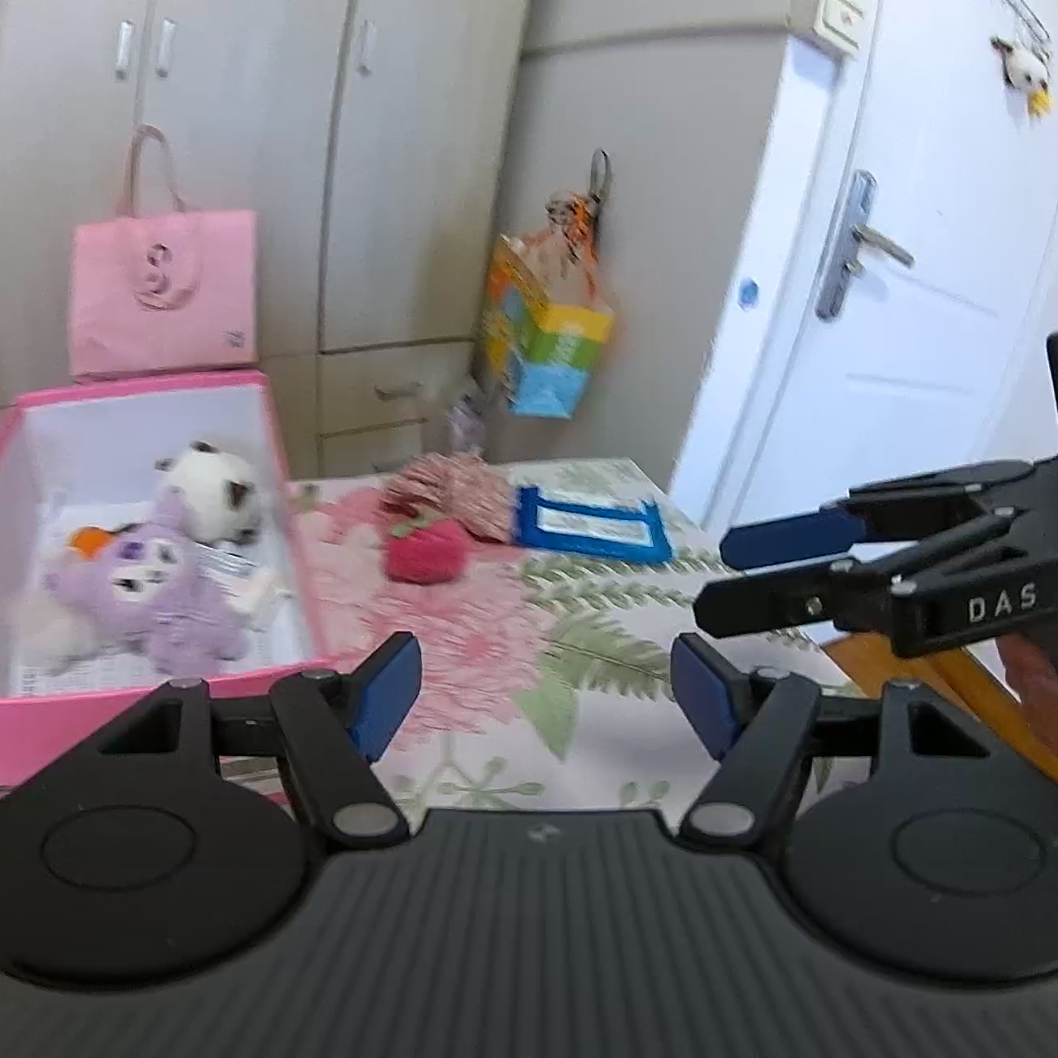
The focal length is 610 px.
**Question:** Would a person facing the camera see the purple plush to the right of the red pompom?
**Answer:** yes

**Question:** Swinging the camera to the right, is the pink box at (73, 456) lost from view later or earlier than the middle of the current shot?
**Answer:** earlier

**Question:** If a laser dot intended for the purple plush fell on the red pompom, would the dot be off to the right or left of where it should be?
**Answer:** right

